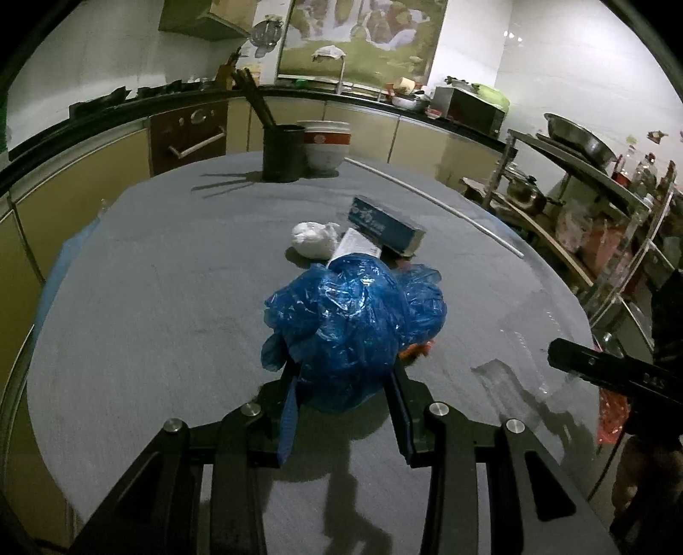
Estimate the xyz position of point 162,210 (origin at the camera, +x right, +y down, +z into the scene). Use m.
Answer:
(-0.267, -0.123, 0.314)

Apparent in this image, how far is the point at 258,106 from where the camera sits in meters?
0.346

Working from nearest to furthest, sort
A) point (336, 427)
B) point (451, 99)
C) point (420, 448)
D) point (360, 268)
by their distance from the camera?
point (420, 448)
point (360, 268)
point (336, 427)
point (451, 99)

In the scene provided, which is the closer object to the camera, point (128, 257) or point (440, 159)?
point (128, 257)

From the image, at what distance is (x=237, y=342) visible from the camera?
19.4 centimetres

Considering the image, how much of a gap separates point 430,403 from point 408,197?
1.600ft

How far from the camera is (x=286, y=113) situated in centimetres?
119.5

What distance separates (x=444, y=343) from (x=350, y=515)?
0.564ft

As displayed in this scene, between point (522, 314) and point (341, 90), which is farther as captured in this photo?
point (341, 90)

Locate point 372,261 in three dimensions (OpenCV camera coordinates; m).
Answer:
(0.014, -0.013, 0.113)

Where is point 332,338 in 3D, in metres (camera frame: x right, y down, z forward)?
(-0.003, 0.017, 0.093)

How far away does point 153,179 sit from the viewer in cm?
39.8

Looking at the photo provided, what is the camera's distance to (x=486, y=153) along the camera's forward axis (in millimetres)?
1339

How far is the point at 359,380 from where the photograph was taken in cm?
9.5

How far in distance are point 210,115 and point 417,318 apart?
1039mm

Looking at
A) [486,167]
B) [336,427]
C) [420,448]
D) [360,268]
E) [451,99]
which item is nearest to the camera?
[420,448]

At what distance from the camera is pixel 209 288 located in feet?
0.744

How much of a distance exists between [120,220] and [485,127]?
6.562 ft

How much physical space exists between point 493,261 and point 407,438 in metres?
0.402

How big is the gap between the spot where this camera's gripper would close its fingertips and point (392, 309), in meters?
0.044

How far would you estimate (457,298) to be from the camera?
28.5 centimetres

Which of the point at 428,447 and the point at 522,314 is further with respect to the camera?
the point at 522,314

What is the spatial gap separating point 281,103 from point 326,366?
1545 mm

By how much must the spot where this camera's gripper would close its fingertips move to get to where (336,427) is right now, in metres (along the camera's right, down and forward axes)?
(-0.003, 0.056, 0.029)

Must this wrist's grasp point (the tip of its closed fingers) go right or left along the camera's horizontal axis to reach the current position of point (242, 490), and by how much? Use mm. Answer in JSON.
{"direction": "left", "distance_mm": 22}

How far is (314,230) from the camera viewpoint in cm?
26.8

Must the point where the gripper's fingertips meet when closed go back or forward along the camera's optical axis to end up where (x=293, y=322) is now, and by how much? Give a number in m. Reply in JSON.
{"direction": "back", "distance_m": 0.032}
